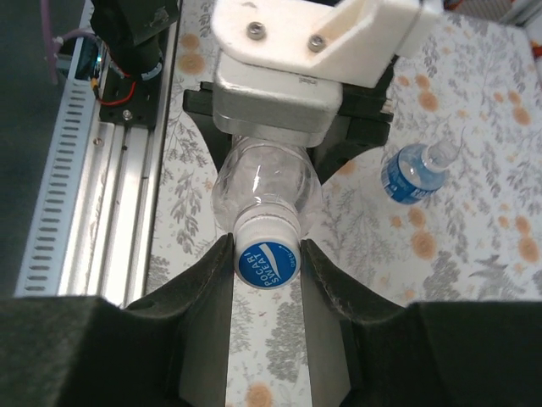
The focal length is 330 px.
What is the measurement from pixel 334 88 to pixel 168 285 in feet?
0.256

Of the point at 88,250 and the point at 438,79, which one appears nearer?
the point at 88,250

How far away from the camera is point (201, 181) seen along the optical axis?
44.2cm

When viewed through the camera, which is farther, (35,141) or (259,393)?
(35,141)

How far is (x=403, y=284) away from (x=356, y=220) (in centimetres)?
11.0

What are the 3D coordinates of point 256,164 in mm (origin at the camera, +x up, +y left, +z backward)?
(19, 8, -171)

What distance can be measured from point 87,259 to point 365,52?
0.388 metres

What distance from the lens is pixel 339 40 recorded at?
0.097 meters

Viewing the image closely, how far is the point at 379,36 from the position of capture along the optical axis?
92mm

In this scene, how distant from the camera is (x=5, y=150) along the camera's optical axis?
0.397 meters

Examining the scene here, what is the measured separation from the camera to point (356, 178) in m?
0.499

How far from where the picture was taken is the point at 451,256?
495 millimetres

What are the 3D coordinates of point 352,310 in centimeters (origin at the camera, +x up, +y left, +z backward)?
(-2.3, -1.7, -7.0)

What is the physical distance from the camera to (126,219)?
0.405 metres

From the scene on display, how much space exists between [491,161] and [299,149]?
0.536 meters

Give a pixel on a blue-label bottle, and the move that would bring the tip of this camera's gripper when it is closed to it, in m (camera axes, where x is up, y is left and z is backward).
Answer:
(412,172), offset (0.053, -0.161, -0.229)

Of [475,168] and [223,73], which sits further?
[475,168]

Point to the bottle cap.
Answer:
[267, 254]

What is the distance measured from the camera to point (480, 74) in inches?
25.08
